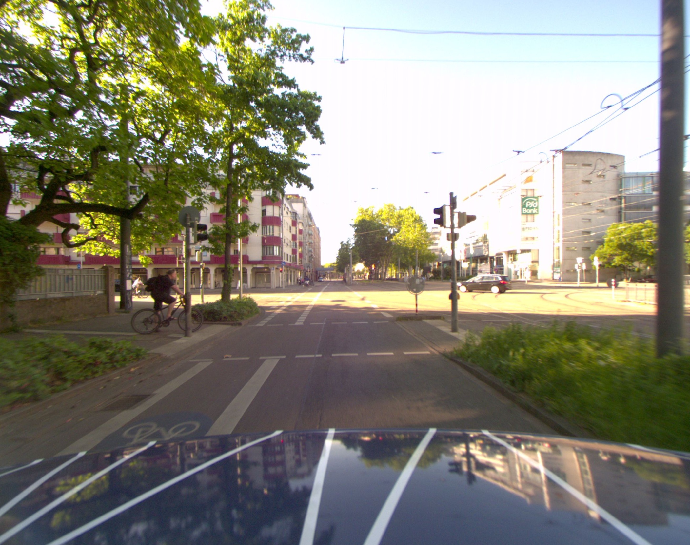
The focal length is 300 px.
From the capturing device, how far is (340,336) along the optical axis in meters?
8.22

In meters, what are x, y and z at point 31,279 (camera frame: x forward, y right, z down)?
(7.61, -8.39, 0.20)

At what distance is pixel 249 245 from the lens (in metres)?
41.1

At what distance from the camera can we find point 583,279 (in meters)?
59.3

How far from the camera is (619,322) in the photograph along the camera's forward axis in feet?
33.8

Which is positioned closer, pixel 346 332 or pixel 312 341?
pixel 312 341

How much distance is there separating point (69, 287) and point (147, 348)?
205 inches

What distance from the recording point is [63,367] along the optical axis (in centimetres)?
407

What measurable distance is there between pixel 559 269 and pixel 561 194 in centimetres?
1433

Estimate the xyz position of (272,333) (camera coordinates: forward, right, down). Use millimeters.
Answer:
(9022, -2243, 1875)

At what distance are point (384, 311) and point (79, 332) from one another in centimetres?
1084

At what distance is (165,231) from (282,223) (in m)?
30.0

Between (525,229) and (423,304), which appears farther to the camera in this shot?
(525,229)

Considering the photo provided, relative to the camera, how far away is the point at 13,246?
7.18 meters

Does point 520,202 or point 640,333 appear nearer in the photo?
point 640,333

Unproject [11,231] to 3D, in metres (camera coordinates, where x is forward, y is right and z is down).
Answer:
(6.95, -8.15, -1.00)

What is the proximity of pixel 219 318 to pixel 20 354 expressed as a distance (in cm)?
559

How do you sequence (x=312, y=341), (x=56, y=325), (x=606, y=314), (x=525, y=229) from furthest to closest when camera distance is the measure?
1. (x=525, y=229)
2. (x=606, y=314)
3. (x=56, y=325)
4. (x=312, y=341)

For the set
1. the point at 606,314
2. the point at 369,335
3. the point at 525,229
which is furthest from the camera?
the point at 525,229

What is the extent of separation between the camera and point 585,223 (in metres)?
59.5

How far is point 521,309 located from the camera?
14.2 metres

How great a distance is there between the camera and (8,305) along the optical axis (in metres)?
7.24

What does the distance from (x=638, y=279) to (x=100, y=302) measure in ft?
253
